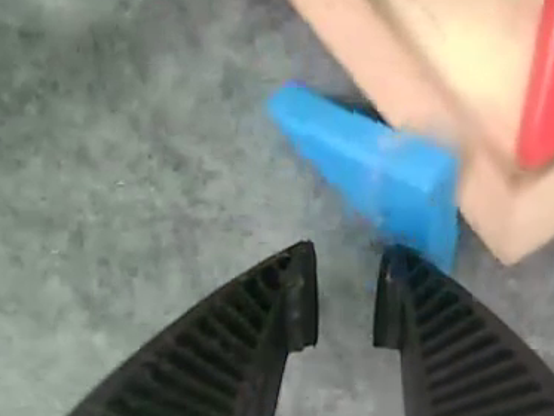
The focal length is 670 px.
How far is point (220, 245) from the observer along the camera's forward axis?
13.8cm

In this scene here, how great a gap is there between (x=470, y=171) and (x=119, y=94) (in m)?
0.067

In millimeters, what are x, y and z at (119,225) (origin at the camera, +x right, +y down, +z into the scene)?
(-31, 3, 139)

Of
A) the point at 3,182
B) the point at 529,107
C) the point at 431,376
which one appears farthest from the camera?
the point at 3,182

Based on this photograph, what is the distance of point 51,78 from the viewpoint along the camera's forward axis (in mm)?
131

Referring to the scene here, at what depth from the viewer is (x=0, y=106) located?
0.134 meters

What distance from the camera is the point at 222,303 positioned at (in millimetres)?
111

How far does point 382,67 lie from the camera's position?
11.6cm

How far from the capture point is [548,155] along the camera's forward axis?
0.117 m

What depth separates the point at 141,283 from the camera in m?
0.142

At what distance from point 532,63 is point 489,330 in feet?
0.163

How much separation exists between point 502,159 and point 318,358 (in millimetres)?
57

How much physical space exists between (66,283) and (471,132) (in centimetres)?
8.6

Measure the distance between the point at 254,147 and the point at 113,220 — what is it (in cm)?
3.2

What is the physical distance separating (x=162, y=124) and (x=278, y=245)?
0.033 meters

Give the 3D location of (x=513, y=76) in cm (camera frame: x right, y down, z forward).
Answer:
(4.4, -2.4, 11.9)

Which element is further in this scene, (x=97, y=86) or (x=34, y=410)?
(x=34, y=410)

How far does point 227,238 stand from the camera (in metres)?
0.137

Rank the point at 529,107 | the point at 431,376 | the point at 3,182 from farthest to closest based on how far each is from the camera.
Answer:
the point at 3,182
the point at 529,107
the point at 431,376

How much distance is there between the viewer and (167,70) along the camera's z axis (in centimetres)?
12.8

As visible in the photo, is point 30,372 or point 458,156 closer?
point 458,156

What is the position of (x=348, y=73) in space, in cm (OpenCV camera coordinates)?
(1.3, -2.5, 12.4)
